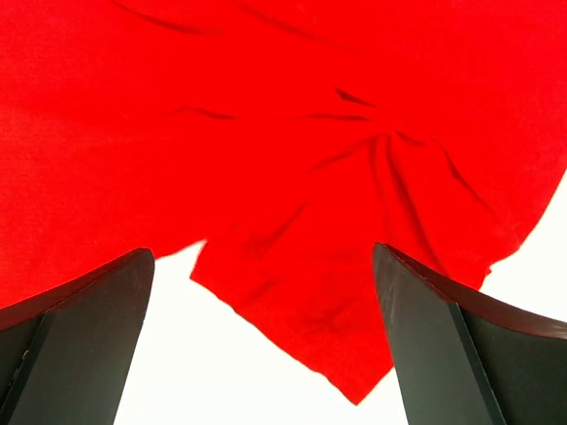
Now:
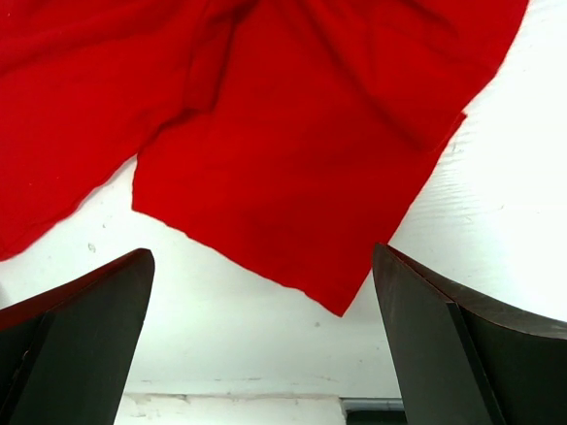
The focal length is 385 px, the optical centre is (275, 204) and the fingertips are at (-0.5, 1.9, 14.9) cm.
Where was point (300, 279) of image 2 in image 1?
[326, 364]
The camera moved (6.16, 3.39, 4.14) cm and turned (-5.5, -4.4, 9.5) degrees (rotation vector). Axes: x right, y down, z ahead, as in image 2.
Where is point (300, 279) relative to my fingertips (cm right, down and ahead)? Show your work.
Match in image 1: (326, 364)
Lens distortion: small
Corrected for the turn = (326, 364) rotated by (5.5, 4.4, -9.5) degrees = (377, 312)
Disparity in x = 377 - 300 = 77 px
Pixels from centre = 377 - 275 = 102 px
Depth = (focal length · move right - pixels from centre · move ahead) / disparity = (385 · 6.16 - 102 · 4.14) / 77 = (2371.6 - 422.28) / 77 = 1949.32 / 77 = 25.3 cm
Right of the camera = (x - centre x) · depth / focal length = (300 - 275) · 25.3 / 385 = 1.6 cm
Down from the camera = (y - centre y) · depth / focal length = (279 - 204) · 25.3 / 385 = 4.9 cm
Offset = (right, down, depth) - fingertips = (1.6, 4.9, 25.3) - (-0.5, 1.9, 14.9) = (2.1, 3.0, 10.4) cm
Between the fingers? no
